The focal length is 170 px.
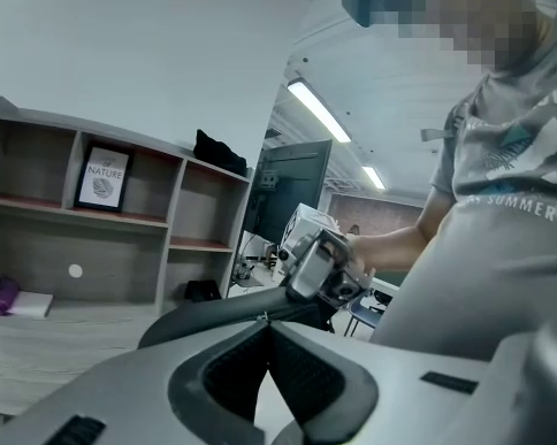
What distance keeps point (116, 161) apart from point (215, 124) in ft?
1.327

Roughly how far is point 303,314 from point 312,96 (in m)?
1.984

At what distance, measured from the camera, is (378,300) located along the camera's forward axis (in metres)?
2.424

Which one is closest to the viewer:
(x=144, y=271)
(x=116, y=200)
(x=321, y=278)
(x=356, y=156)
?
(x=321, y=278)

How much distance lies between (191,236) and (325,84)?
2.315m

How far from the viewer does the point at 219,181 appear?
709 mm

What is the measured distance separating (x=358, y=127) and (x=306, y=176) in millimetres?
2112

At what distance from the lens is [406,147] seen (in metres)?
2.443

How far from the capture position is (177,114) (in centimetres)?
54.0

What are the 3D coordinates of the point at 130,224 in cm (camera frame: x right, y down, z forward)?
(-51.5, -0.3, 48.6)

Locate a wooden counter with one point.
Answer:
(20,358)

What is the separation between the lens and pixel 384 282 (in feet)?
6.364

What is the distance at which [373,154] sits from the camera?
9.985ft

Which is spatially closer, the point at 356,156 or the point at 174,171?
the point at 174,171

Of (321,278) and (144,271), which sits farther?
(144,271)

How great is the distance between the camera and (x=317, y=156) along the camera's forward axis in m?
1.053

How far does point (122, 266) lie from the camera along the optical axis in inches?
18.81

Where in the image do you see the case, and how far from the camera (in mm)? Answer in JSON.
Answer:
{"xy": [201, 290], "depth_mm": 652}

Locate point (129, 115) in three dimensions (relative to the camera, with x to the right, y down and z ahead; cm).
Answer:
(-49.3, -38.1, 42.6)
